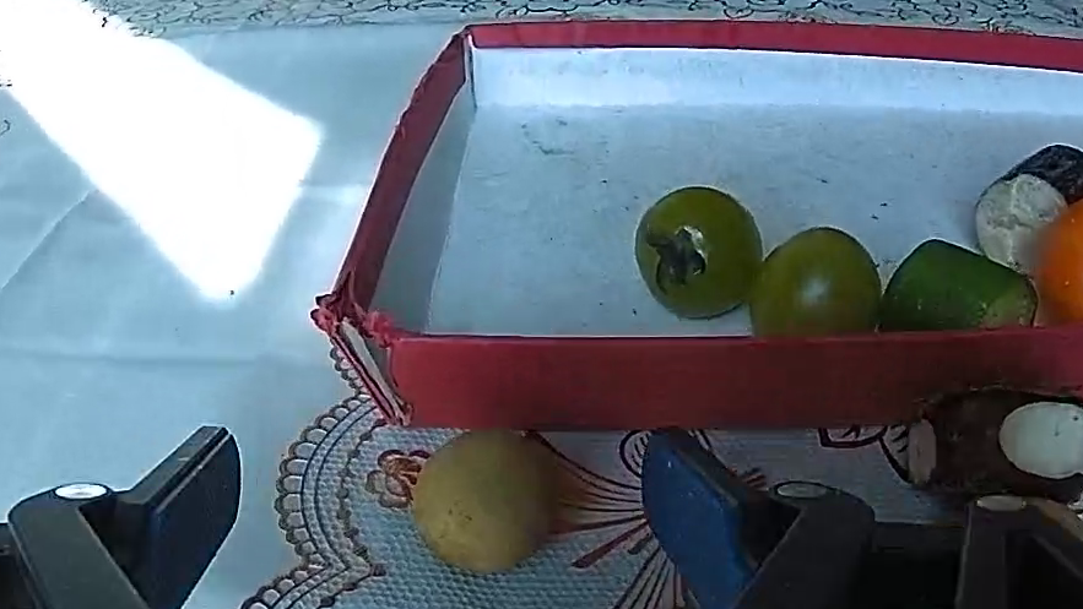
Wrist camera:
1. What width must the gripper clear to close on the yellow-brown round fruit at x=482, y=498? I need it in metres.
Roughly 0.029 m.
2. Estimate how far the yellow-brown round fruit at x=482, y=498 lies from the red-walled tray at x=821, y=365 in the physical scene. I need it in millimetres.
Roughly 76 mm.
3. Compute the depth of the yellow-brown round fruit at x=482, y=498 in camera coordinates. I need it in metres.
Roughly 0.165 m.
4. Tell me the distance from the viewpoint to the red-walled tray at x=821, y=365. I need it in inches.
Roughly 7.1 in.
